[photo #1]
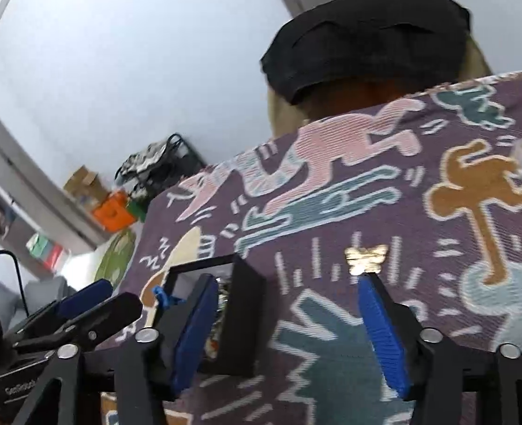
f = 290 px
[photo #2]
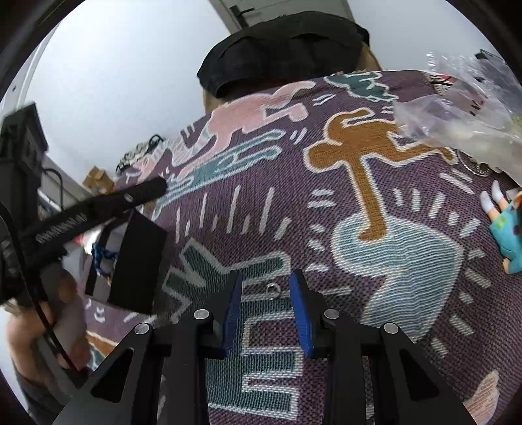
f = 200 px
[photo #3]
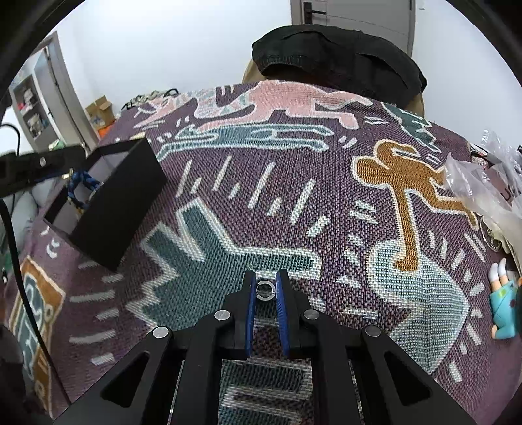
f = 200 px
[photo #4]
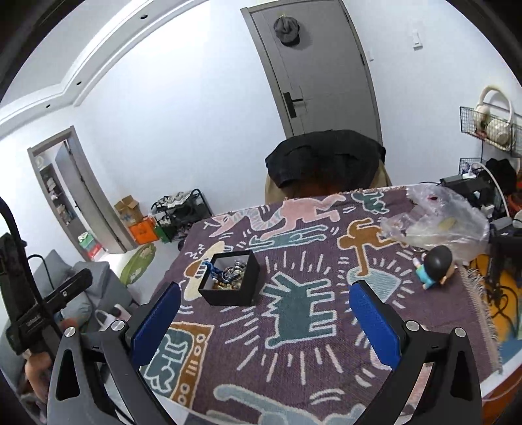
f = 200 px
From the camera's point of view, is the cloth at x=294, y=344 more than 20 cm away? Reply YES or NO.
YES
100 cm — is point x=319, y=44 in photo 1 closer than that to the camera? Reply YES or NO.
YES
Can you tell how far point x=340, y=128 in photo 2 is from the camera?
It's about 21.4 cm away.
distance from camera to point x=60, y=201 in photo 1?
About 230.9 cm.
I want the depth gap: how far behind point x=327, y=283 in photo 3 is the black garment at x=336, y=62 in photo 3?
The gap is 24.1 cm.
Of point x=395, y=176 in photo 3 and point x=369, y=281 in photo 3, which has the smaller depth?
The closer one is point x=369, y=281 in photo 3.
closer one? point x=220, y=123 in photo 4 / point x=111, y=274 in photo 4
That would be point x=111, y=274 in photo 4.
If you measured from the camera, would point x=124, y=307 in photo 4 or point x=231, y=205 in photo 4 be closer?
Pretty sure it's point x=124, y=307 in photo 4.
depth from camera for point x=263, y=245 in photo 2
Point x=263, y=245 in photo 2 sits about 17.8 cm away.
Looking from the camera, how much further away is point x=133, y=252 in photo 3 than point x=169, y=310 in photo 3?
About 3.0 cm further away.
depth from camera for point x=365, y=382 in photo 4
Point x=365, y=382 in photo 4 sits about 20.2 cm away.
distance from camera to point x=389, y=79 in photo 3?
31.5 cm or so.
